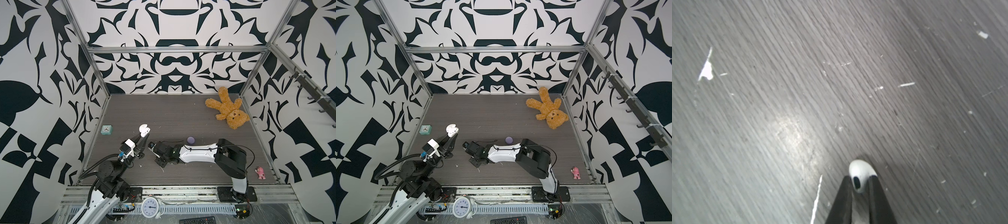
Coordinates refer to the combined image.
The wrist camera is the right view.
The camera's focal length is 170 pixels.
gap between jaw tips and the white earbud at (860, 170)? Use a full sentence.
Right now, the white earbud at (860, 170) is 0.8 centimeters from the gripper tips.
